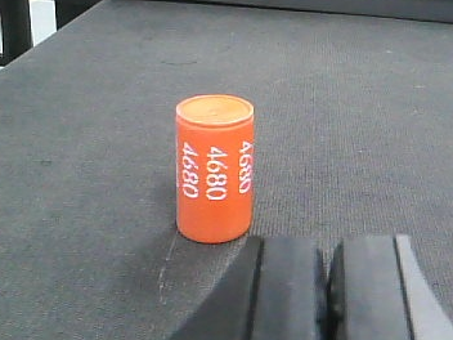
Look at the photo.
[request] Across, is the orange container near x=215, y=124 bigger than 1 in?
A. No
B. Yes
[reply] B.
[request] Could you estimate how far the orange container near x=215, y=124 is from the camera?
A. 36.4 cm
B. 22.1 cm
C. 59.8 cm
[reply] A.
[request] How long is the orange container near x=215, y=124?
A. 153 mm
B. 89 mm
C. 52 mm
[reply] B.
